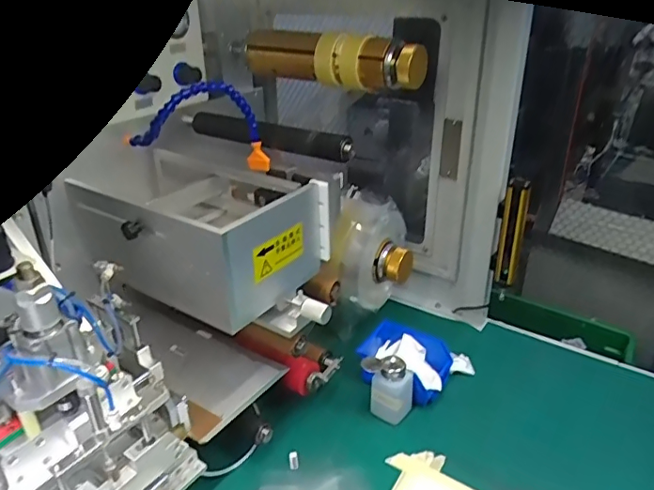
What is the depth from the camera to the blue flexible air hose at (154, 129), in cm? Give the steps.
Edge pixels: (127, 139), (270, 168)
Real size across the view ≈ 21.5 cm
Size in pixels = √((270 − 127)² + (168 − 139)²) = 146 px
Focal length ≈ 530 px
Distance from the camera = focal length × real size / size in pixels = 530 × 21.5 / 146 = 78.0 cm
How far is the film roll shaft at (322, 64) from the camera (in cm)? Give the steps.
Edge pixels: (240, 46), (427, 73)
Real size across the view ≈ 30.5 cm
Size in pixels = √((427 − 240)² + (73 − 46)²) = 189 px
Distance from the camera = focal length × real size / size in pixels = 530 × 30.5 / 189 = 85.5 cm
